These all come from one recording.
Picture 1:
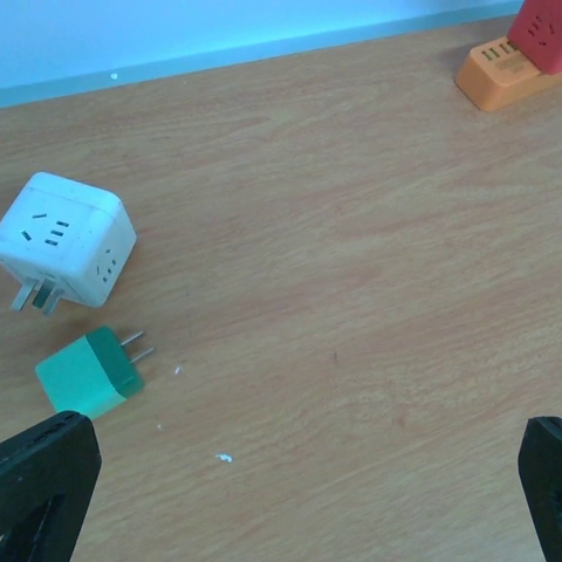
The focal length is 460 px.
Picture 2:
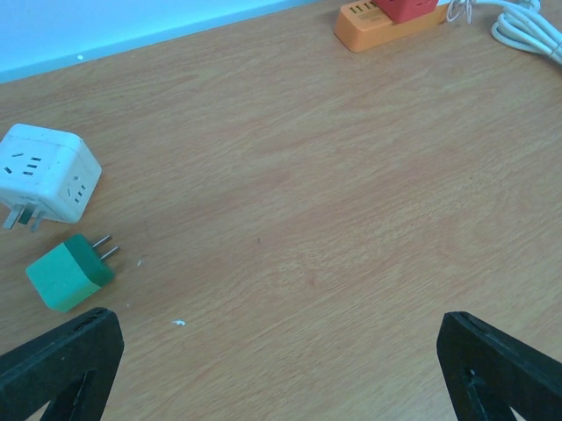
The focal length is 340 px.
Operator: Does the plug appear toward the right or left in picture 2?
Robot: Left.
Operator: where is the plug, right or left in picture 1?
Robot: Left.
